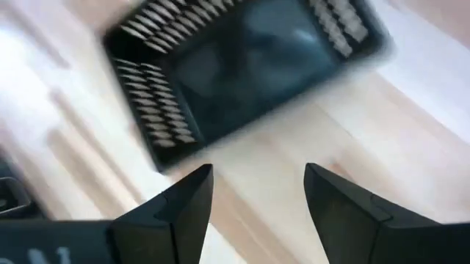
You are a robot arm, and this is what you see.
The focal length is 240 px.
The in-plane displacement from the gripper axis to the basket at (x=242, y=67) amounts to 0.9 cm to the left and 3.7 cm up.
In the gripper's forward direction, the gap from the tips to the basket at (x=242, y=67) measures 10.9 cm.
